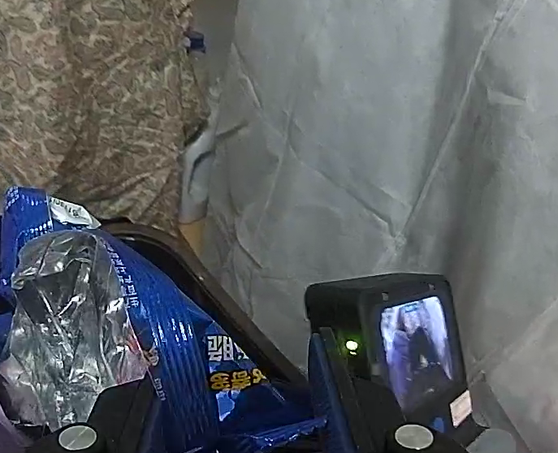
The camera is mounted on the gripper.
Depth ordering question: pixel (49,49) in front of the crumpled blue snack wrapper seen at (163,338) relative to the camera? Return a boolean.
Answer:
false
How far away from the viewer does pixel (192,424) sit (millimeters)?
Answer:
about 106 mm
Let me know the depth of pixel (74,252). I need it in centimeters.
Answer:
about 13.5 cm
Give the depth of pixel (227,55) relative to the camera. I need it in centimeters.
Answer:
about 101.4 cm
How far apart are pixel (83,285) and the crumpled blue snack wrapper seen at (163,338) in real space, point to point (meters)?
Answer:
about 0.037 m
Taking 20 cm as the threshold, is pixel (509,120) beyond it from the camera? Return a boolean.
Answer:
true
